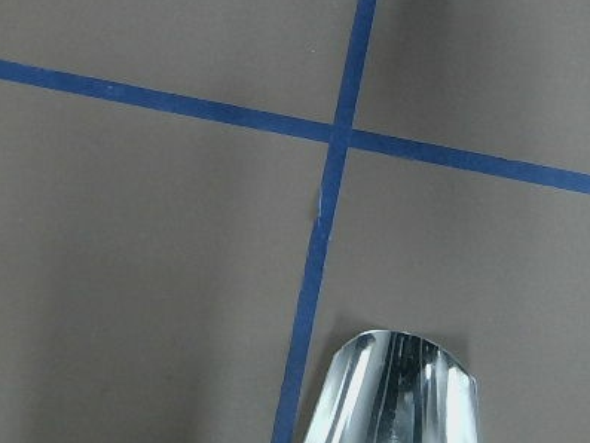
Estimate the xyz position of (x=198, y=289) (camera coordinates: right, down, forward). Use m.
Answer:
(-0.049, 0.034, 0.355)

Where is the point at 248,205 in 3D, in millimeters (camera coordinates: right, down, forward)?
(-24, -8, 356)

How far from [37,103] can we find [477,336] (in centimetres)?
25.7

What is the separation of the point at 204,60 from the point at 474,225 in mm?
166

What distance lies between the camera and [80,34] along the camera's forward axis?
35.6 centimetres

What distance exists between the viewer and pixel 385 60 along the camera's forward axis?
1.175ft

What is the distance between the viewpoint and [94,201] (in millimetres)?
355

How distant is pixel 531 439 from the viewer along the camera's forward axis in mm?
357

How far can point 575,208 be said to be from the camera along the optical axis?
1.175 feet

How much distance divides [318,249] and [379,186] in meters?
0.045

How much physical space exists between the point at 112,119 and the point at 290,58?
0.322 ft

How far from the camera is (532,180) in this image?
35.8 centimetres

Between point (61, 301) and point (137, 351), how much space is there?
46mm

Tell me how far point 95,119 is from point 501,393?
0.828ft

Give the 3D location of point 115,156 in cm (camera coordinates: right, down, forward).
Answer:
(-9.3, -3.4, 35.6)

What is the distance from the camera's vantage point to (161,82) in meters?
0.356

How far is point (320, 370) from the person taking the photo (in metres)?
0.356

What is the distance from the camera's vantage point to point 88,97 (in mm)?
356
